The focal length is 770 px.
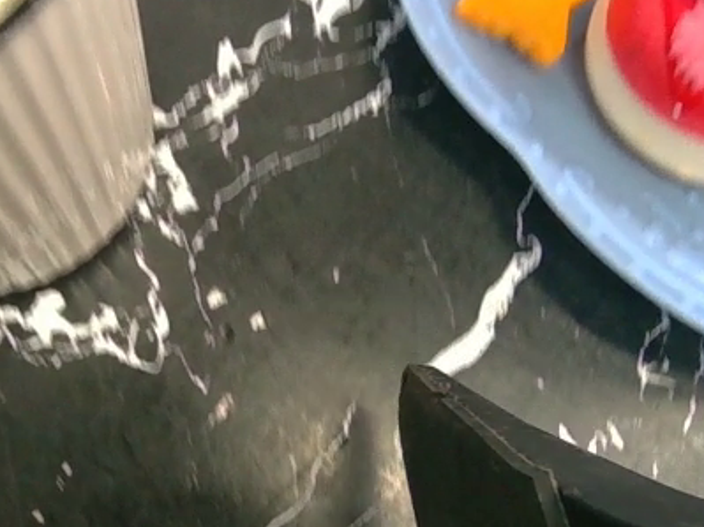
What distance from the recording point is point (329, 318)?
0.192 metres

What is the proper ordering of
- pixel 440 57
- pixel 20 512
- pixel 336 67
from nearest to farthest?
pixel 20 512 < pixel 440 57 < pixel 336 67

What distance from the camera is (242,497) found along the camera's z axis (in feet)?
0.575

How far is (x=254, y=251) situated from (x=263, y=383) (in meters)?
0.034

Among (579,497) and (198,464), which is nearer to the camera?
(579,497)

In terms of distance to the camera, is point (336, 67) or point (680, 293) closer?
point (680, 293)

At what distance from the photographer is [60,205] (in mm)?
150

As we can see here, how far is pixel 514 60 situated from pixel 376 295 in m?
0.071

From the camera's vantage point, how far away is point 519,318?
199 millimetres

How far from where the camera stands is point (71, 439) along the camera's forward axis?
17.3 cm

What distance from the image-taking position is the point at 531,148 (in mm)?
195

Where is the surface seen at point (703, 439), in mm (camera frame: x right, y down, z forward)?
(82, 42, 196)

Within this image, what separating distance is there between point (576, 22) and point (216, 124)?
0.099 metres

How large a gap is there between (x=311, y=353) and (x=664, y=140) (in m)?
0.098

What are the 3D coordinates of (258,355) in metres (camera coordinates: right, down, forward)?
(-0.023, 0.023, 0.186)

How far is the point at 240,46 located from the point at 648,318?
128mm

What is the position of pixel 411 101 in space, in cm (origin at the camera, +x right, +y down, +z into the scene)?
(1.5, -4.4, 21.4)

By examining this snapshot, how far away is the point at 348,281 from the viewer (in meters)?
0.196

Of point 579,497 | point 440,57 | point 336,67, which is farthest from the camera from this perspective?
point 336,67

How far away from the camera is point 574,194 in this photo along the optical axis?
192mm

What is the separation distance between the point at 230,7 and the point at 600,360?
13.6 centimetres

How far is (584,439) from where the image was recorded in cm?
19.2

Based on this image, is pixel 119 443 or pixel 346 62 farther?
pixel 346 62
